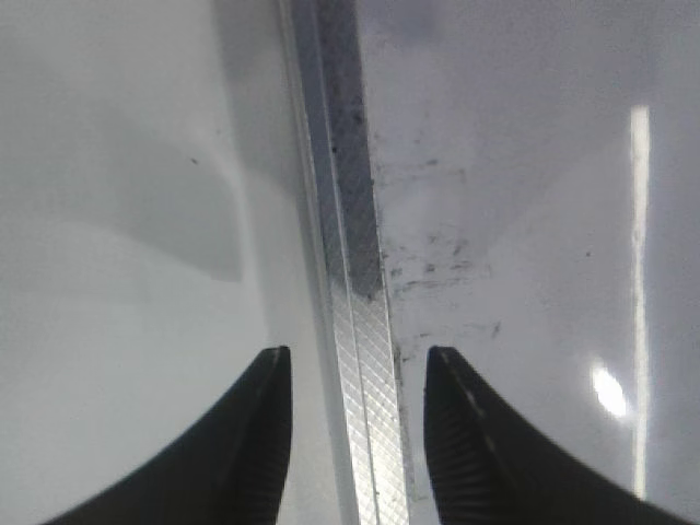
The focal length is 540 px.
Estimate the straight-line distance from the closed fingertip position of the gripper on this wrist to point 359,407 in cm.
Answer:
3.2

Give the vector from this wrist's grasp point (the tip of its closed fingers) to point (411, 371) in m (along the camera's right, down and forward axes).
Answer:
(0.015, 0.000, 0.031)

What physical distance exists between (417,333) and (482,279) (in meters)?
0.024

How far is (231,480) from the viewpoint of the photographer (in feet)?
0.229

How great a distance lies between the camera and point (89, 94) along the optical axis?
120mm

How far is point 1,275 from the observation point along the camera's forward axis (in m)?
0.124

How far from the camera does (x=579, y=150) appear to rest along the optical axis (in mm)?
148

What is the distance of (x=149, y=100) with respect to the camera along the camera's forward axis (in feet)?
0.406

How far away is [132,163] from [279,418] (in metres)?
0.068

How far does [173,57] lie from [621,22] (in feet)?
0.376

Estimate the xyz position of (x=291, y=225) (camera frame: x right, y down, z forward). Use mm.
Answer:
(-15, -5, 139)

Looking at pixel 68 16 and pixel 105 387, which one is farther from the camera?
pixel 105 387

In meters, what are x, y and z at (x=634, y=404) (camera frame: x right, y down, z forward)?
(0.092, 0.052, 0.175)

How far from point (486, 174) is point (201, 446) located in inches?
3.88

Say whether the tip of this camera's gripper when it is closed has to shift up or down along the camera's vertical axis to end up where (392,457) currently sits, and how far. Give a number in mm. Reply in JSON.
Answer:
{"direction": "down", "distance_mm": 26}

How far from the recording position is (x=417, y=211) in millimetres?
140

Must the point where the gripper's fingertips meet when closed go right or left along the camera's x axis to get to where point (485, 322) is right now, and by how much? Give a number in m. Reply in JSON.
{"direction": "right", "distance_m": 0.036}

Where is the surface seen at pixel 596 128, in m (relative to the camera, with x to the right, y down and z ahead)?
(0.067, -0.032, 0.148)

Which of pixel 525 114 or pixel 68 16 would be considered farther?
pixel 525 114

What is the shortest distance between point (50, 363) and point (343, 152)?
8.7cm

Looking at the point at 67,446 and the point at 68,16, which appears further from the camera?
the point at 67,446

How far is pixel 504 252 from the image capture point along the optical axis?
0.150 meters

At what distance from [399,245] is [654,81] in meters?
0.085

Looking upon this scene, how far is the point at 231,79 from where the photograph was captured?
0.127 metres

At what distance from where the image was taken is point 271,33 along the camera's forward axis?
12.7 centimetres
